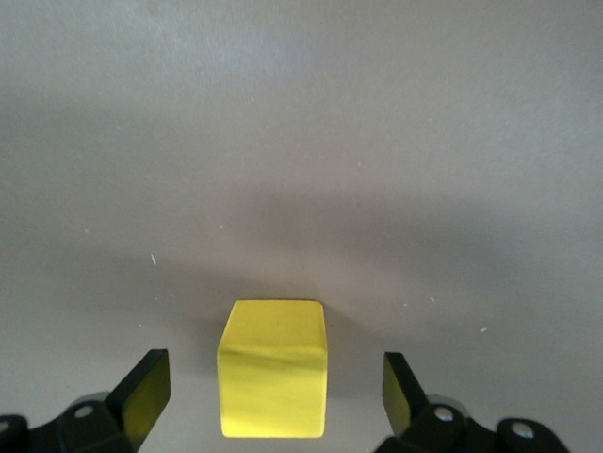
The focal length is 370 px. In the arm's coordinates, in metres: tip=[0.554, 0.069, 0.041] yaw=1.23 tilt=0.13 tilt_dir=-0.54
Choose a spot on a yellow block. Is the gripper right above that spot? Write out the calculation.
Yellow block: at (273, 344)
Going straight down, the gripper lands at: (279, 360)
Gap right in the image ≈ -0.004 m
Gap up in the image ≈ 0.004 m
Image right, in the arm's axes = (cos(yaw), sin(yaw)) = (cos(1.23), sin(1.23)) = (0.334, 0.942)
Image up, in the arm's axes = (-sin(yaw), cos(yaw)) = (-0.942, 0.334)
Move = gap right * image right + gap up * image up = -0.004 * (0.334, 0.942) + 0.004 * (-0.942, 0.334) = (-0.005, -0.002) m
Target = tip + move = (0.554, 0.069) + (-0.005, -0.002) = (0.549, 0.067) m
Length of the move = sqrt((-0.005)^2 + (-0.002)^2) = 0.005 m
Lined up (within 0.02 m)? 0.005 < 0.02, so yes
